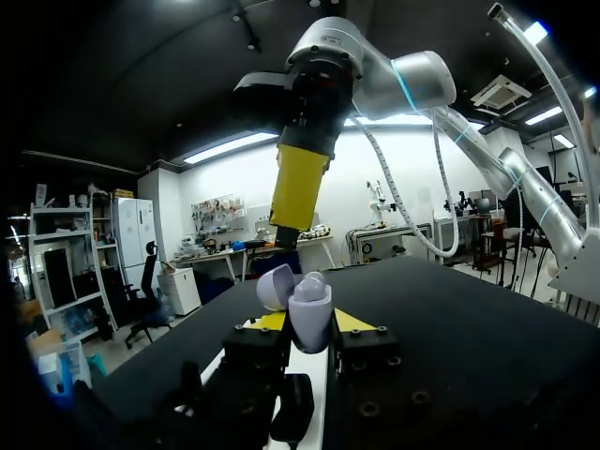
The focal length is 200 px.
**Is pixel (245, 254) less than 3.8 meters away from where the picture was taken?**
Yep.

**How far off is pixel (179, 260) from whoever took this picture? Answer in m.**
2.678 meters.

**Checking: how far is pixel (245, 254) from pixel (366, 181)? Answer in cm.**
215.9 centimeters.

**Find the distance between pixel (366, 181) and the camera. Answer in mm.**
3027 millimeters.

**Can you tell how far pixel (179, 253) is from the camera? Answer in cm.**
295.6 centimeters.

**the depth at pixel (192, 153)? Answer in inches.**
113.2 inches.

